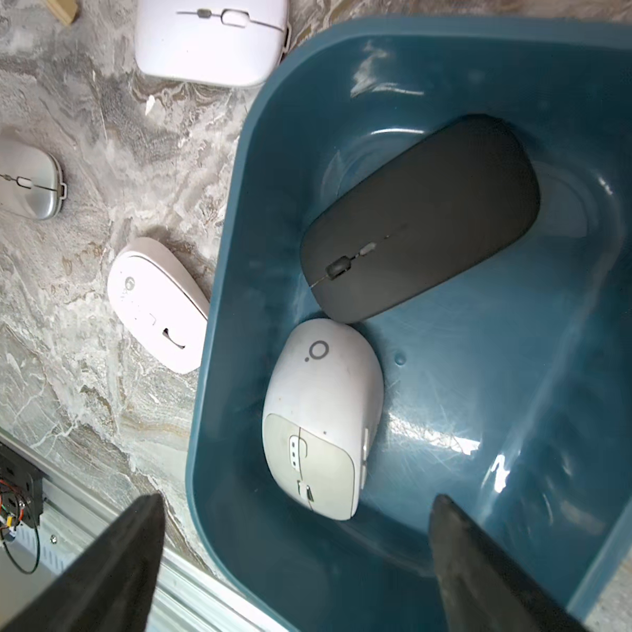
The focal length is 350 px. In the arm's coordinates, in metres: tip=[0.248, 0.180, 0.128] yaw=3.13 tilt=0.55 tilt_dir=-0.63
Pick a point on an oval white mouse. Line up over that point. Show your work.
Oval white mouse: pixel (156, 297)
Spot straight below the gripper: (391, 376)
Gap right in the picture ≈ -0.152 m
Gap up in the picture ≈ 0.036 m
Picture right, in the arm's axes = (cos(yaw), sin(yaw)) = (cos(3.13), sin(3.13)) = (-1.000, 0.012)
Picture up, in the arm's axes = (-sin(yaw), cos(yaw)) = (-0.012, -1.000)
Move = gap right * picture right + gap up * picture up = -0.152 * (-1.000, 0.012) + 0.036 * (-0.012, -1.000) = (0.152, -0.038) m
Goal = tip + move = (0.248, 0.180) + (0.152, -0.038) = (0.400, 0.142) m
Length of the move = sqrt(0.152^2 + (-0.038)^2) = 0.157 m
Lined up already (within 0.02 m)? 0.157 >= 0.02, so no
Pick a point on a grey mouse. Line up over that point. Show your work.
Grey mouse: pixel (27, 189)
Spot straight below the gripper: (391, 376)
Gap right in the picture ≈ -0.329 m
Gap up in the picture ≈ 0.115 m
Picture right, in the arm's axes = (cos(yaw), sin(yaw)) = (cos(3.13), sin(3.13)) = (-1.000, 0.012)
Picture up, in the arm's axes = (-sin(yaw), cos(yaw)) = (-0.012, -1.000)
Move = gap right * picture right + gap up * picture up = -0.329 * (-1.000, 0.012) + 0.115 * (-0.012, -1.000) = (0.328, -0.119) m
Goal = tip + move = (0.248, 0.180) + (0.328, -0.119) = (0.576, 0.061) m
Length of the move = sqrt(0.328^2 + (-0.119)^2) = 0.349 m
Lined up already (within 0.02 m)? 0.349 >= 0.02, so no
